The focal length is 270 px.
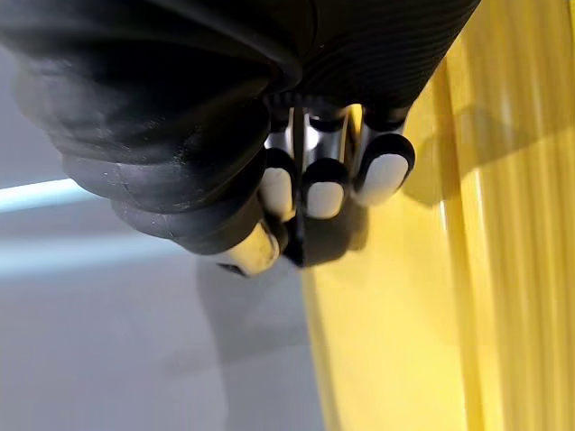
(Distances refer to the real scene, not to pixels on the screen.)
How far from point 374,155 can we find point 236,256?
0.205 ft

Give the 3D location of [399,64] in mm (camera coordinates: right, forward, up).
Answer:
(29, 73, 39)

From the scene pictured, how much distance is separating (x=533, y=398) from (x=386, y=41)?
0.226m

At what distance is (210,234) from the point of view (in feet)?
0.233

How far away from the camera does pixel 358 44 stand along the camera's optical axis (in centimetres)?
6.7

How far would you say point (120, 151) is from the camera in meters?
0.047

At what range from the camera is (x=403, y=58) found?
7.1cm

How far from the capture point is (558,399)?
16.5 cm

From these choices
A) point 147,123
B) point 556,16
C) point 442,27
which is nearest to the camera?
point 147,123

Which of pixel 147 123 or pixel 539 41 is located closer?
pixel 147 123

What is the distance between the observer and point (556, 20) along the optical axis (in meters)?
0.150

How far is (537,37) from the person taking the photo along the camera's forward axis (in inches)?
5.93

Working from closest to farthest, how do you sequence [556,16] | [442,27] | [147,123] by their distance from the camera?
[147,123]
[442,27]
[556,16]

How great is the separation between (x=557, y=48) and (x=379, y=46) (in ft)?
0.519

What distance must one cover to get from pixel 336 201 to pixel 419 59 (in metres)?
0.058

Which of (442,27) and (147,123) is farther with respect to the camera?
(442,27)

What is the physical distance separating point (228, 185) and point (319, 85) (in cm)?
4.2

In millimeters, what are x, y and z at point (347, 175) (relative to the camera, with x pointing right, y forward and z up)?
(25, 114, 16)

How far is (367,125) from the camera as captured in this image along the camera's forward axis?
10.4 cm

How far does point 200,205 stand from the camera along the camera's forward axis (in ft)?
0.204

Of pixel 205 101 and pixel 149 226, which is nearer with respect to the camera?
pixel 205 101

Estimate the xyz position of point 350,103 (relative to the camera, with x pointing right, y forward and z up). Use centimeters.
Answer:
(2.1, 9.1, 3.6)

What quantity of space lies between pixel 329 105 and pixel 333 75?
0.018 meters
